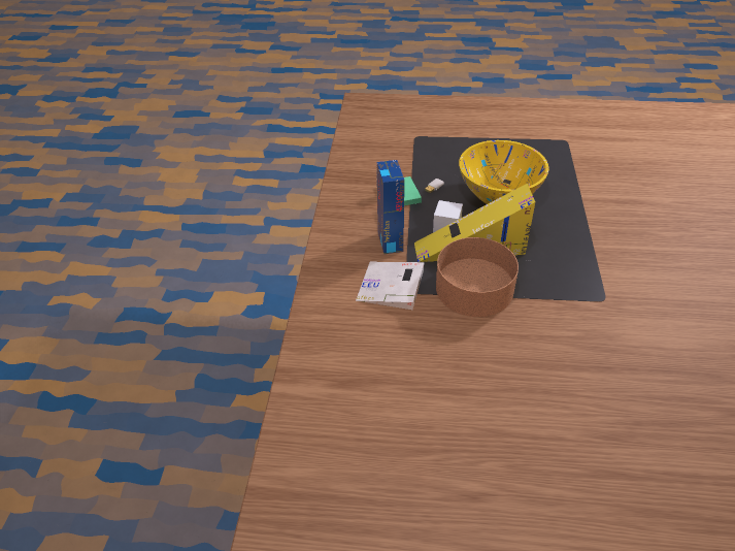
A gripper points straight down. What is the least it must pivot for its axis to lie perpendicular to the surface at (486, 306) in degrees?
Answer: 89
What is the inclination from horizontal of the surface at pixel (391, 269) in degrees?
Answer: 11
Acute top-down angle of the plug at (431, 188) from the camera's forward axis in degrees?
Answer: 43
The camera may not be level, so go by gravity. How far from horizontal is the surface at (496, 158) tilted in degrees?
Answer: 60
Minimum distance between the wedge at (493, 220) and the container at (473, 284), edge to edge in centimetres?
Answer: 0.7
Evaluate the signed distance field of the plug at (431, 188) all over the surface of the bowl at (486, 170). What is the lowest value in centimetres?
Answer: 5.0
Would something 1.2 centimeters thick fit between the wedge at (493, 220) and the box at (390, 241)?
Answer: yes
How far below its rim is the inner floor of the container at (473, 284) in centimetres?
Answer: 4.2
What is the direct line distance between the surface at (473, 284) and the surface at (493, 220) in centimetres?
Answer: 10.1
